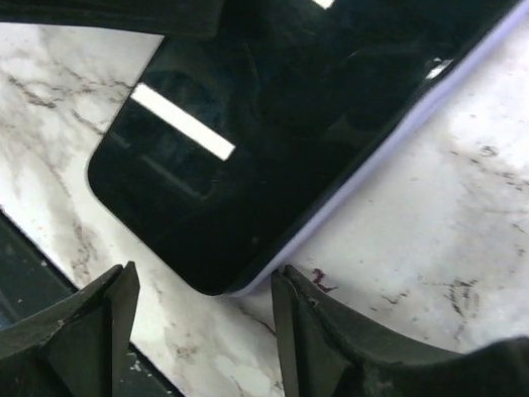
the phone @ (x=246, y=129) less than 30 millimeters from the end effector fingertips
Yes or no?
No
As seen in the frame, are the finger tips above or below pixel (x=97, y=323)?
Above
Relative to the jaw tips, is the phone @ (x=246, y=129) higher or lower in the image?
Higher
